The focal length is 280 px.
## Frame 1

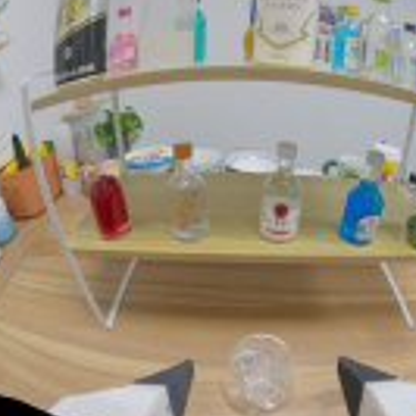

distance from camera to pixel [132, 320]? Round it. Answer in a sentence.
The camera sees pixel [132, 320] at a depth of 15 inches.
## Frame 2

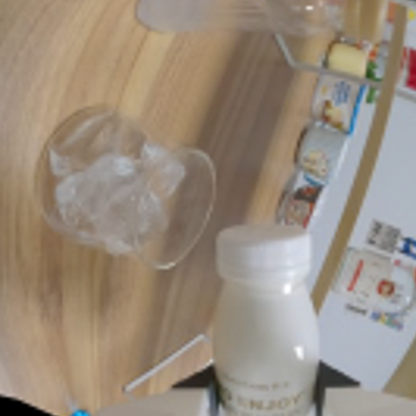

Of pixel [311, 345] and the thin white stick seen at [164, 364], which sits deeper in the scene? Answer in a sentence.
Of pixel [311, 345] and the thin white stick seen at [164, 364], the more distant from the viewpoint is the thin white stick seen at [164, 364].
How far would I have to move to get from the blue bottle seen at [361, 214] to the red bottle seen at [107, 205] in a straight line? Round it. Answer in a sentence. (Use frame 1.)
The estimated distance from the red bottle seen at [107, 205] to the blue bottle seen at [361, 214] is 10 inches.
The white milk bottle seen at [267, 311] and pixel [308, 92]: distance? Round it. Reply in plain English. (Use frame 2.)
Straight-line distance, the white milk bottle seen at [267, 311] to pixel [308, 92]: 21 inches.
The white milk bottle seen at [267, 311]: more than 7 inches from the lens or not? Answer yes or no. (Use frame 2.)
No.
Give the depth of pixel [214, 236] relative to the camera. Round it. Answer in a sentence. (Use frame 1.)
In camera coordinates, pixel [214, 236] has a depth of 11 inches.
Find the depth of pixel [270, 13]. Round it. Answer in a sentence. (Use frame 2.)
Pixel [270, 13] lies at roughly 4 inches from the camera.
